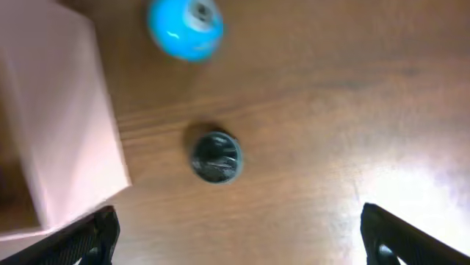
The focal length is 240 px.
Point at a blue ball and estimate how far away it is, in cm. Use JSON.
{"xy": [186, 27], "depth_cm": 18.6}
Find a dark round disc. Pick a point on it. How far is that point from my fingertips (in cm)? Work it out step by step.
Where the fingertips would meet: at (232, 219), depth: about 9.5 cm
Dark round disc: at (217, 156), depth: about 23.0 cm
Ahead = object depth - fingertip depth = 23.0 - 9.5 = 13.5 cm
Right of the fingertips: about -1.5 cm
Down from the fingertips: about -1.1 cm
Distance = sqrt(ahead^2 + right^2 + down^2) = sqrt(13.5^2 + (-1.5)^2 + (-1.1)^2) = 13.6 cm
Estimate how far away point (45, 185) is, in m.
0.173
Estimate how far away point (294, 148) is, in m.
0.243
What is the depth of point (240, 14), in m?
0.234
